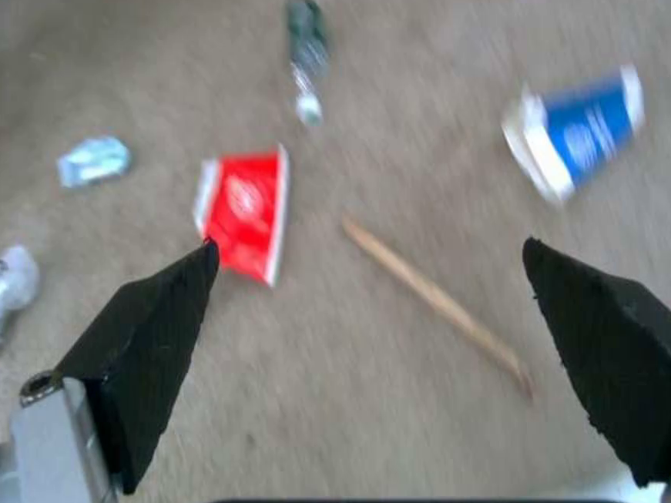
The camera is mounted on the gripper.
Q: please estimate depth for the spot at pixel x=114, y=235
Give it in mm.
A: 564
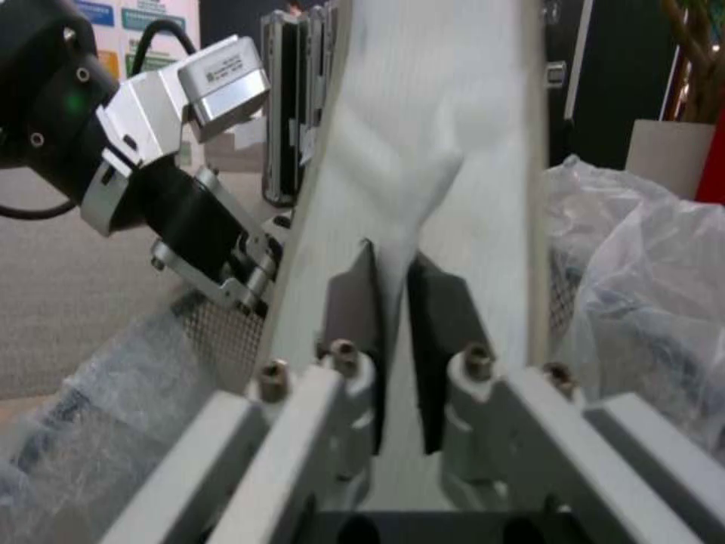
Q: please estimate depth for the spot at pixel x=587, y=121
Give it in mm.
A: 2087
